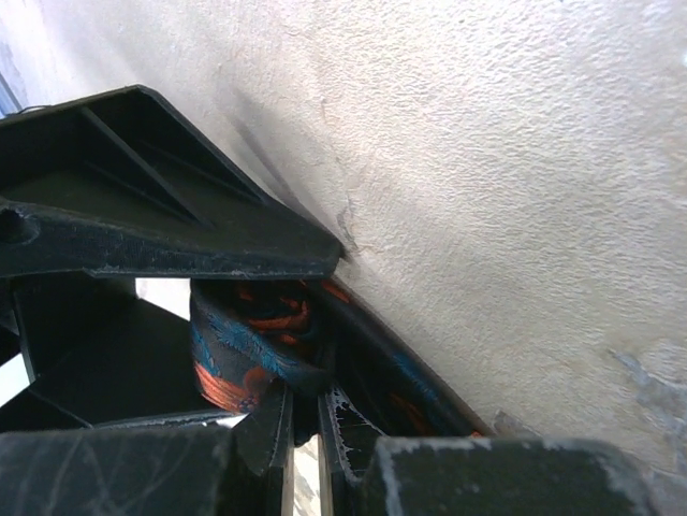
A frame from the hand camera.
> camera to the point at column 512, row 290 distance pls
9.8 cm
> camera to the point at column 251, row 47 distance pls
13.5 cm
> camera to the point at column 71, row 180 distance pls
12.0 cm
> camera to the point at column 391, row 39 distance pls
9.7 cm
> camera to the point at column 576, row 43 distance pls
7.2 cm
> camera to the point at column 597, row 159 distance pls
7.7 cm
